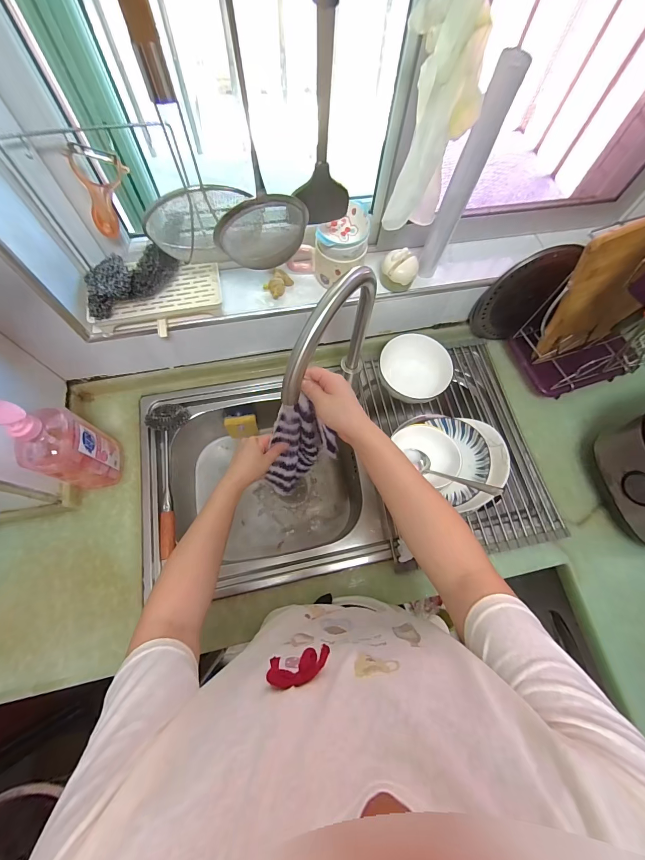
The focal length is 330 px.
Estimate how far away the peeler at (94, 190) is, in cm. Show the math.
Opposite edges: (73, 142), (115, 241)
Physical size parallel to the image plane ≈ 15.5 cm
Size in pixels = √((115 − 73)² + (241 − 142)²) = 108 px
Distance = focal length × physical size / size in pixels = 330 × 15.5 / 108 = 47.4 cm
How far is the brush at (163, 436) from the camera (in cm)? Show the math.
Opposite edges: (179, 404), (161, 563)
Physical size parallel to the image plane ≈ 31.2 cm
Size in pixels = √((179 − 161)² + (563 − 404)²) = 160 px
Distance = focal length × physical size / size in pixels = 330 × 31.2 / 160 = 64.3 cm
